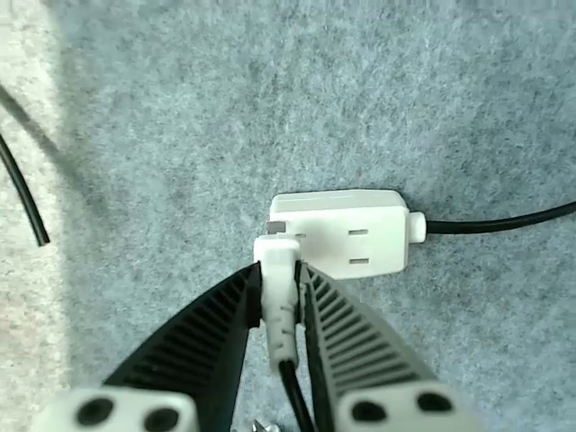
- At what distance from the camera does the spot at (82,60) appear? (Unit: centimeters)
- 13.4 cm
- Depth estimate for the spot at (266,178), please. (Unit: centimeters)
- 15.3 cm
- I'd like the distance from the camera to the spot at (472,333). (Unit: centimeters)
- 18.7 cm
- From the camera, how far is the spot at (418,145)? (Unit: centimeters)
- 14.9 cm
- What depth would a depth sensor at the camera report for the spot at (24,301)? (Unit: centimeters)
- 17.5 cm
